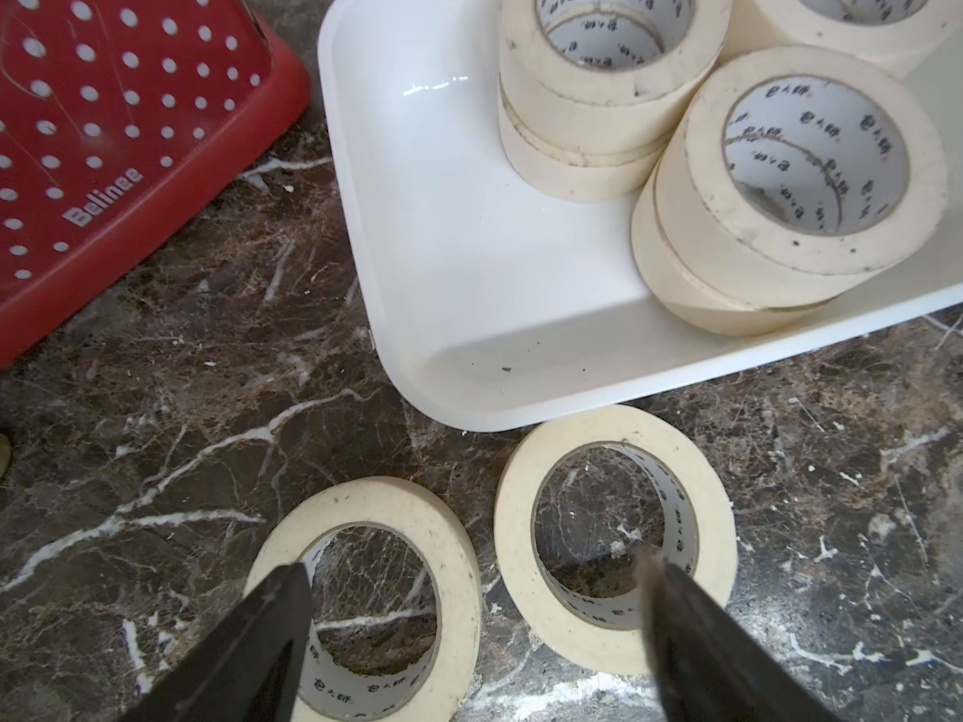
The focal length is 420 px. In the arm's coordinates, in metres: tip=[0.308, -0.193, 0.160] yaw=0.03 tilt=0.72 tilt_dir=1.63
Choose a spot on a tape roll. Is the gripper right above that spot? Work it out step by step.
Tape roll: pixel (423, 692)
Spot straight below the gripper: (484, 509)
Offset right in the picture ≈ -0.029 m
Offset up in the picture ≈ -0.070 m
Picture right, in the arm's axes = (cos(yaw), sin(yaw)) = (cos(0.03), sin(0.03)) = (1.000, 0.030)
Picture up, in the arm's axes = (-sin(yaw), cos(yaw)) = (-0.030, 1.000)
Move = offset right × picture right + offset up × picture up = -0.029 × (1.000, 0.030) + (-0.070) × (-0.030, 1.000) = (-0.027, -0.071) m
Target = tip + move = (0.308, -0.193) + (-0.027, -0.071) = (0.281, -0.264) m
Length of the move = √((-0.027)² + (-0.071)²) = 0.076 m
Lined up (within 0.02 m)? 0.076 ≥ 0.02, so no
